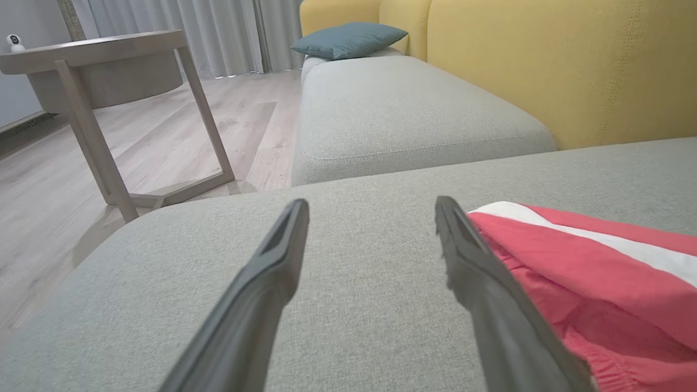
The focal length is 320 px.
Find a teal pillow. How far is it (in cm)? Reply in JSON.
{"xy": [348, 41], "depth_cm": 159.5}
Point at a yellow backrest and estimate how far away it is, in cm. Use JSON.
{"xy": [599, 33], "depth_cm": 58.3}
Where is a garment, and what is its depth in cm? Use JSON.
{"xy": [663, 304], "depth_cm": 17.3}
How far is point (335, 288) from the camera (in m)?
0.271
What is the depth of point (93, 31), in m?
2.988
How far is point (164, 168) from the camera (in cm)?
144.3
